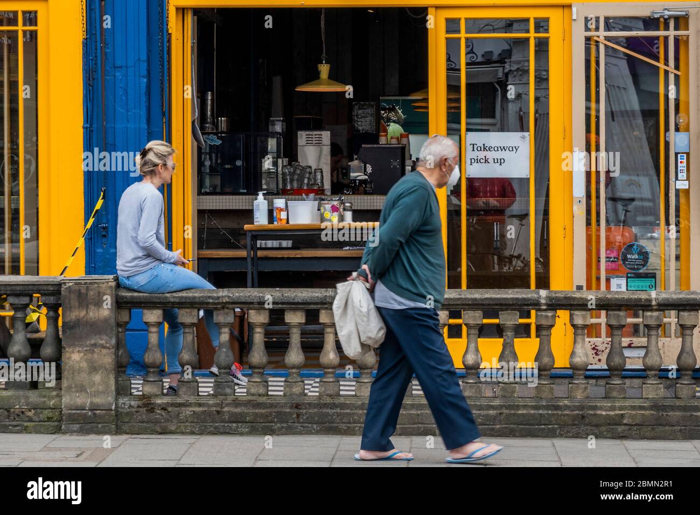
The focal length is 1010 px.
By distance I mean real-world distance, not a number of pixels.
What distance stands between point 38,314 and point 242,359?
8.22ft

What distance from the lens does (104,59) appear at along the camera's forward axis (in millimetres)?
8859

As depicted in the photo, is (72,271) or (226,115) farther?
(226,115)

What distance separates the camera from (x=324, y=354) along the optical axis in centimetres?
694

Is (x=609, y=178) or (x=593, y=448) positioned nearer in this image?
(x=593, y=448)

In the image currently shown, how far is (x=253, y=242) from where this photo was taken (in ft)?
31.7

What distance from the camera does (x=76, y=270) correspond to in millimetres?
8891

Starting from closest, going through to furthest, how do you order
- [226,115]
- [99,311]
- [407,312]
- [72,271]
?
[407,312], [99,311], [72,271], [226,115]

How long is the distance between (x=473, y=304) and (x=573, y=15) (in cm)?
339

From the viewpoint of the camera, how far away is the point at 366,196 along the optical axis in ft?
36.3

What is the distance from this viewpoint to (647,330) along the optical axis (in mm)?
6969

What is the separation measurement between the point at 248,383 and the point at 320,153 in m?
6.01

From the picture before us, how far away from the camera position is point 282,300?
6961 millimetres

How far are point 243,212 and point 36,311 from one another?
4.14m

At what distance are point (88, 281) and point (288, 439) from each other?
1739 mm

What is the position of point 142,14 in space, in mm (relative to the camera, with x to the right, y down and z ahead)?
(-1813, -2123, 8820)

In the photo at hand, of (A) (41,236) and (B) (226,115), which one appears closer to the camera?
(A) (41,236)

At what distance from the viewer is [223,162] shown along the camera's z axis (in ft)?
37.2

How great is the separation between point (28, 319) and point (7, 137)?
2273 mm

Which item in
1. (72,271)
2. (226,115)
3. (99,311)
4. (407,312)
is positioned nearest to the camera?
(407,312)

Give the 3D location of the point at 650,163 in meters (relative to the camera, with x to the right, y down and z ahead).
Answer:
(2.69, -0.84, 9.02)

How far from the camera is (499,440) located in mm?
6781

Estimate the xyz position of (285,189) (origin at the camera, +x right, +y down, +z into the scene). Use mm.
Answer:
(-724, -767, 11367)
